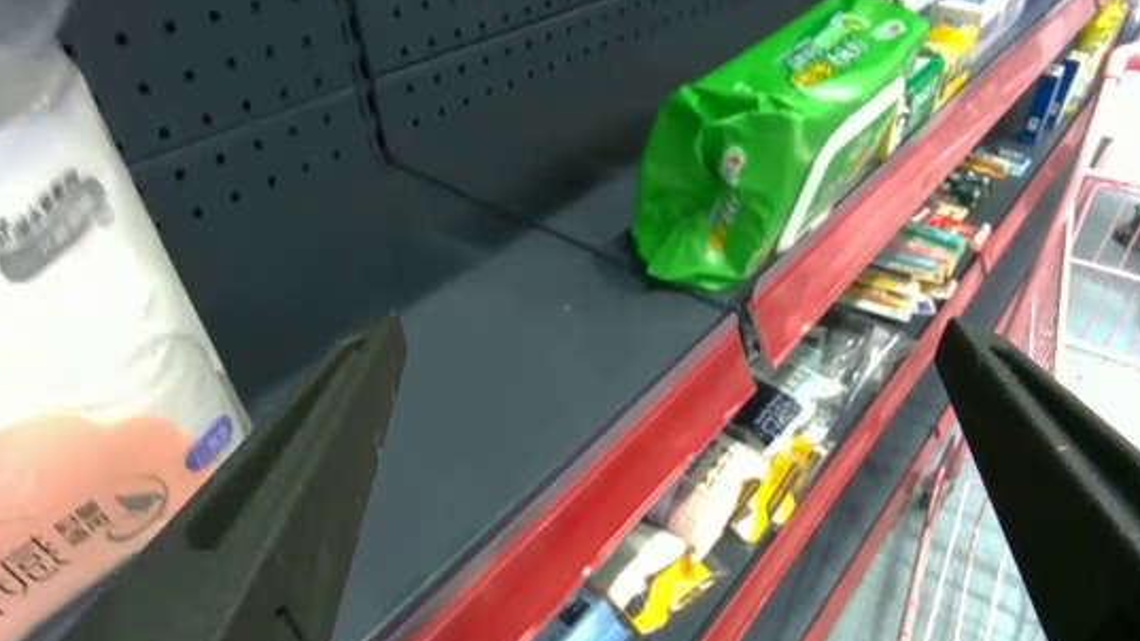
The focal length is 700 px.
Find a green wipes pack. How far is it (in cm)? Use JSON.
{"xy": [767, 132], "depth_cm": 30.1}
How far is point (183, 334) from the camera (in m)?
0.247
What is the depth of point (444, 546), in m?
0.264
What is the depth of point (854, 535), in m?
1.223
